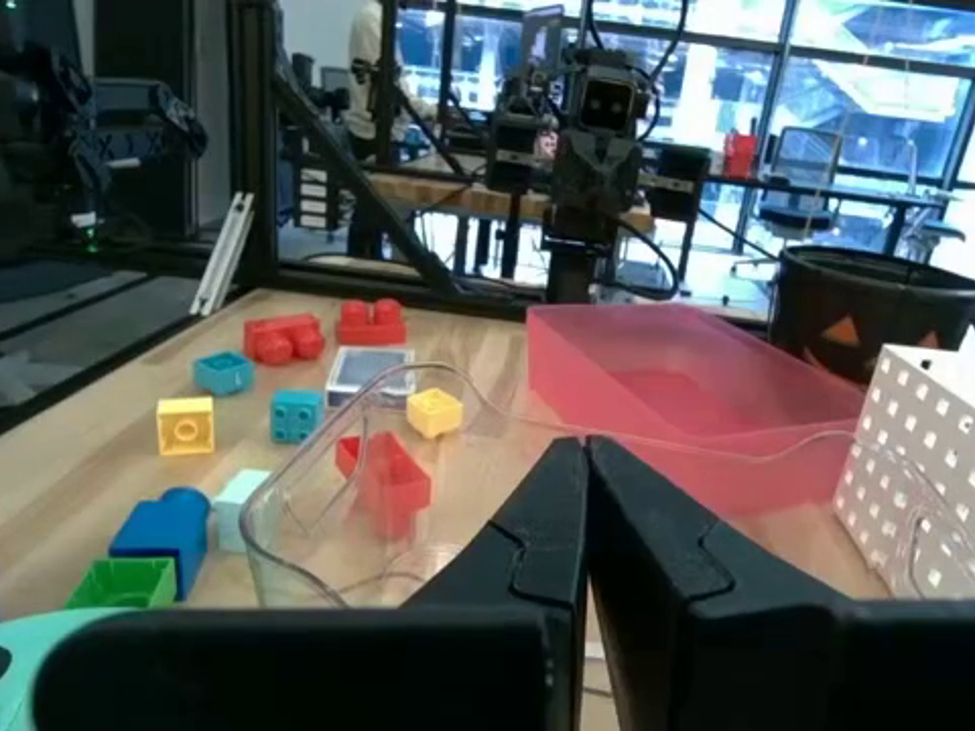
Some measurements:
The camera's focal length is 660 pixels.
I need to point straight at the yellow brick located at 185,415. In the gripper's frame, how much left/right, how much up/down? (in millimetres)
Left: 232mm and down: 122mm

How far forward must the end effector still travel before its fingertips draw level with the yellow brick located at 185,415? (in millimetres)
About 286mm

